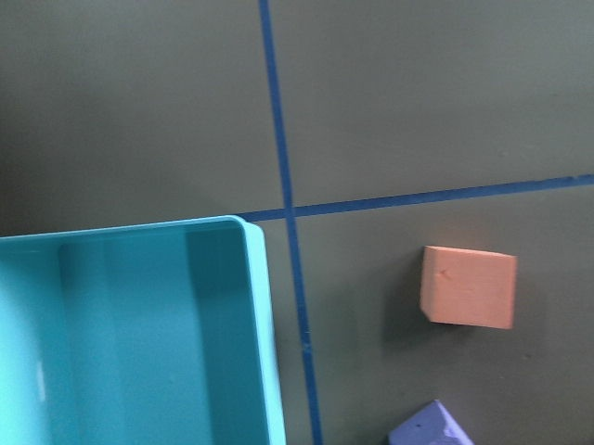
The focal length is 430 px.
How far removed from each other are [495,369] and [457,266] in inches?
5.11

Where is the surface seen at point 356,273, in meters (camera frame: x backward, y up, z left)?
(-0.421, -0.047, -0.058)

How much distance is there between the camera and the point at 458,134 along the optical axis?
40.6 centimetres

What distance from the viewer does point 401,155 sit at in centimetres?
41.3

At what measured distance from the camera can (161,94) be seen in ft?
1.44

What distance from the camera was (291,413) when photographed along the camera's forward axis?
1.415 ft

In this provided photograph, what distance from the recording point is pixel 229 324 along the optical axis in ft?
1.43

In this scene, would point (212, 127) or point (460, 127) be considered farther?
point (212, 127)

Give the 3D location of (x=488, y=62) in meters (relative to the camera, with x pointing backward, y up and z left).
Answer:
(-0.402, 0.152, -0.178)

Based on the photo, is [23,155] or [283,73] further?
[23,155]

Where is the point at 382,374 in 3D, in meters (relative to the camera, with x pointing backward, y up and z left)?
(-0.420, -0.145, -0.083)

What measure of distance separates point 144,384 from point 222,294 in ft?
0.41

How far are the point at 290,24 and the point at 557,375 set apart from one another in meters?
0.42

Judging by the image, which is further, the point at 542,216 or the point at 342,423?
the point at 342,423

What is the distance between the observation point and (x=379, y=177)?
16.36 inches

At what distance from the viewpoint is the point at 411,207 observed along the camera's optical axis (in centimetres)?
41.3

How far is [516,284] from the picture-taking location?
1.327ft

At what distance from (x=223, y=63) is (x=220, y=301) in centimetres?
23.9

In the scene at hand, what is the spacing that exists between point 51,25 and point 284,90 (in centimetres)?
25.8

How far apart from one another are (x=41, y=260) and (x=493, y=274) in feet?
1.40

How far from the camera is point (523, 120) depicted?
40.0cm
